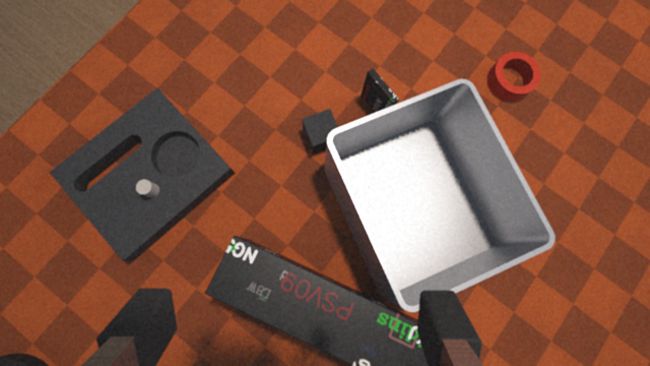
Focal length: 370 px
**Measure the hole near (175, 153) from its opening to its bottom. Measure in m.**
0.012

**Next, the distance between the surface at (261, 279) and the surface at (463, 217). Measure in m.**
0.208

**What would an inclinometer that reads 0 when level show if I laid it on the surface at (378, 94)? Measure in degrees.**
89

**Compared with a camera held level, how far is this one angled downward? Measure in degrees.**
78

